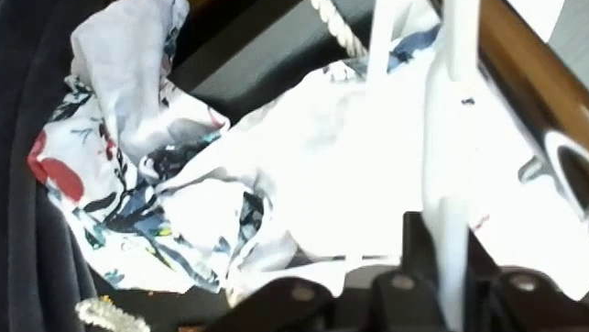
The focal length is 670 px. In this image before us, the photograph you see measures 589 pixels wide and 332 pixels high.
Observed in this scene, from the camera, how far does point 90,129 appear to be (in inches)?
20.19

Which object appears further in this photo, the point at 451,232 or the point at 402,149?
the point at 402,149

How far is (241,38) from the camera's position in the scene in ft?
1.559

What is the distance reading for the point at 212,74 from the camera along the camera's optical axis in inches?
18.66

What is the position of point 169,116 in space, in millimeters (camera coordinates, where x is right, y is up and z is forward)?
(-90, 36, 485)

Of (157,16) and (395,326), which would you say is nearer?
(395,326)

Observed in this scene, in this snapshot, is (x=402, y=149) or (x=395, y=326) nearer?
(x=395, y=326)

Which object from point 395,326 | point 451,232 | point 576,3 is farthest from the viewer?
point 576,3

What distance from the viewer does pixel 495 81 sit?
0.231m

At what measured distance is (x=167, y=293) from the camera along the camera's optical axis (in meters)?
0.580

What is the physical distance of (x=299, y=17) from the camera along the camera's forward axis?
45.5 cm

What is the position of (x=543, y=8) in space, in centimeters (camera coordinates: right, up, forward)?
(17.2, 10.8, 46.2)

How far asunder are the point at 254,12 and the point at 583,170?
34.0cm

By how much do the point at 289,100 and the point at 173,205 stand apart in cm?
11.1

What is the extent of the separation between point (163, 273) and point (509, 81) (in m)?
0.350

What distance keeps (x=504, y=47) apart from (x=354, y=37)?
0.242 m

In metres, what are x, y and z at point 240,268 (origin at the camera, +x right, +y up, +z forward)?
(-0.041, -0.077, 0.507)

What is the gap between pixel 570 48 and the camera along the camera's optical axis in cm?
48.9

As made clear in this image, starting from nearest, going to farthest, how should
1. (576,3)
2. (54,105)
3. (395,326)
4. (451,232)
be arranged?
1. (395,326)
2. (451,232)
3. (576,3)
4. (54,105)

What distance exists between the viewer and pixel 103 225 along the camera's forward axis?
19.24 inches

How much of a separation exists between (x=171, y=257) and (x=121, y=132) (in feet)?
0.321

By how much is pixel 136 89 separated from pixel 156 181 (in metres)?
0.074

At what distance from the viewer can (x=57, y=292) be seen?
446 millimetres
